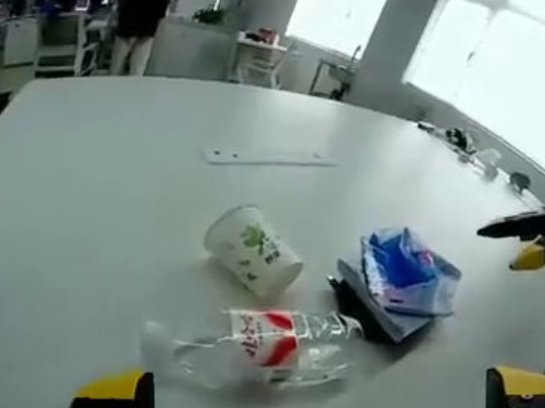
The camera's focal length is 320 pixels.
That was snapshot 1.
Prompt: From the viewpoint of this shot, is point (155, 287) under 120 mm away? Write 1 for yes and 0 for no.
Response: 0

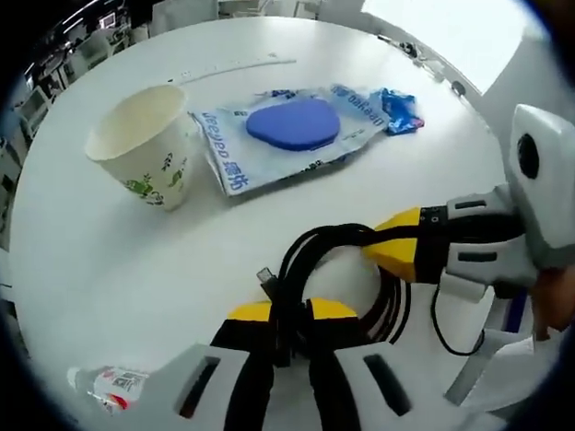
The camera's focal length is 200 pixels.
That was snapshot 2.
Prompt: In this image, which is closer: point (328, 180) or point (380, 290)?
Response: Point (380, 290)

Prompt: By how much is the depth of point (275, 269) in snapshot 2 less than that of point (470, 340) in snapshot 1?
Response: 177 mm

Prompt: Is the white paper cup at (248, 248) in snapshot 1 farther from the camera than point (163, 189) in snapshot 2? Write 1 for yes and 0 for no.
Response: 1

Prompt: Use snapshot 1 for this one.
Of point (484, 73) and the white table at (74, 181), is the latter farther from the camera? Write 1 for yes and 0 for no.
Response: 0

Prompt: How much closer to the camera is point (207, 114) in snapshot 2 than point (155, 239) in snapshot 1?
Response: 180 mm

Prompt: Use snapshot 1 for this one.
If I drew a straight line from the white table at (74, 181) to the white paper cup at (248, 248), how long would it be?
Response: 288 mm

